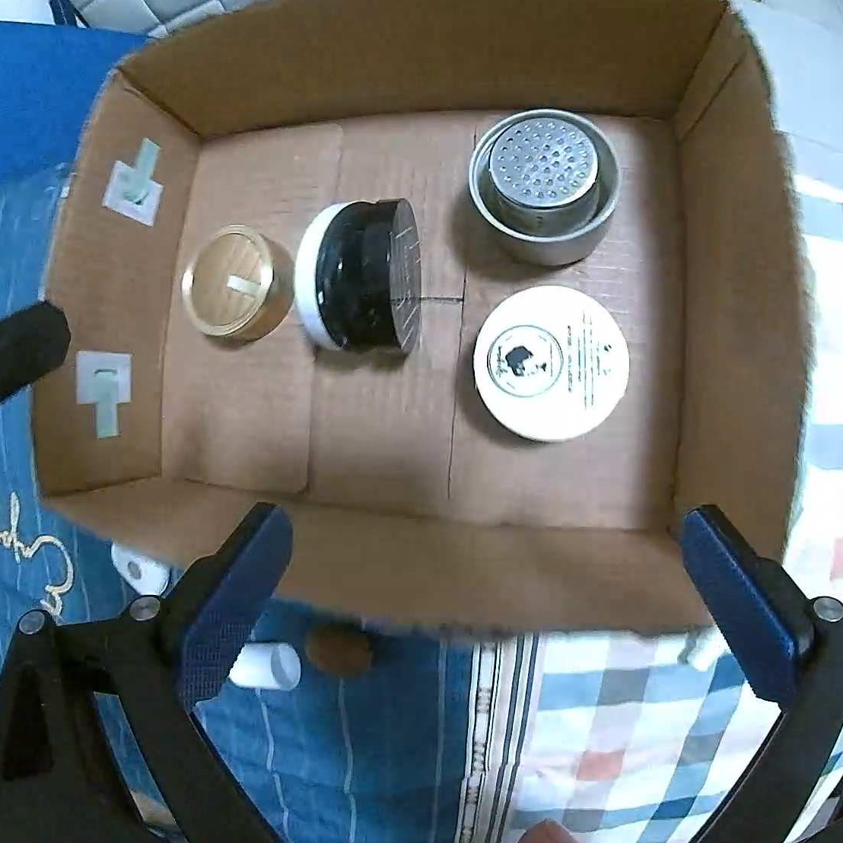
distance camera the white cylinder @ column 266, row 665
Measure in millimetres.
237 millimetres
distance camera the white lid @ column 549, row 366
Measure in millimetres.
205 millimetres
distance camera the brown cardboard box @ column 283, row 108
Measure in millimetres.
243 millimetres
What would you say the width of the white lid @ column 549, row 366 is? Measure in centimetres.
6.9 centimetres
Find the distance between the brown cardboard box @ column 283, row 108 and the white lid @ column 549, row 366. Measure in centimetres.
22.9 centimetres
